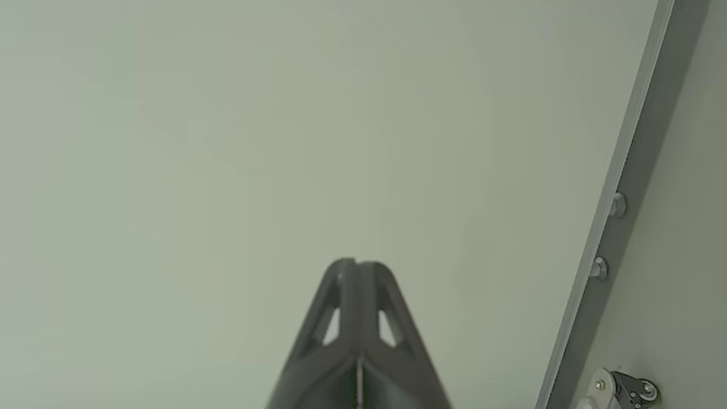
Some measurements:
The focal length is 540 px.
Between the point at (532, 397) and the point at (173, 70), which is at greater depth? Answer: the point at (532, 397)
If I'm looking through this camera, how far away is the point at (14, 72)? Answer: about 553 millimetres
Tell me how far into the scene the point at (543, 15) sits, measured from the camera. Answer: about 617 millimetres
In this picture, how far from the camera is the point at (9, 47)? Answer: about 542 millimetres
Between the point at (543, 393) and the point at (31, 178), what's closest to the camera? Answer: the point at (31, 178)
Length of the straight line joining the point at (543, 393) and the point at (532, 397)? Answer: about 20 millimetres
